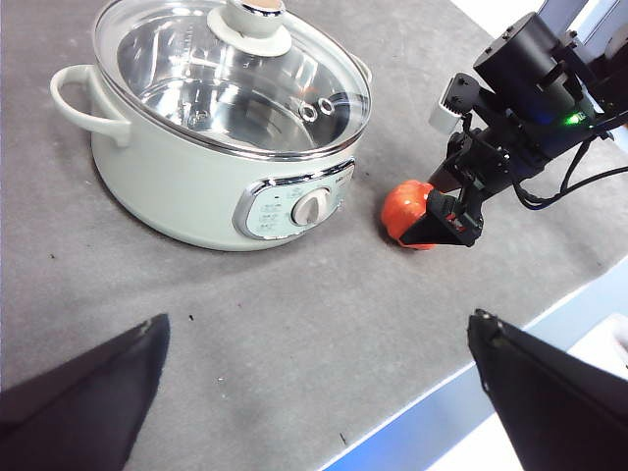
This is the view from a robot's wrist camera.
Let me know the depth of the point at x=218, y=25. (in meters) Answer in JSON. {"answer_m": 0.354}
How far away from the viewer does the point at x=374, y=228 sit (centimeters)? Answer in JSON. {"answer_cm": 51.7}
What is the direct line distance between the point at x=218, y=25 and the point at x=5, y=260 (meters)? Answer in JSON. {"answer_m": 0.255}
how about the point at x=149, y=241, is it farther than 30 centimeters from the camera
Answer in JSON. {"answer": true}
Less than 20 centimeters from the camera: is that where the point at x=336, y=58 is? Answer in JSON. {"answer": false}
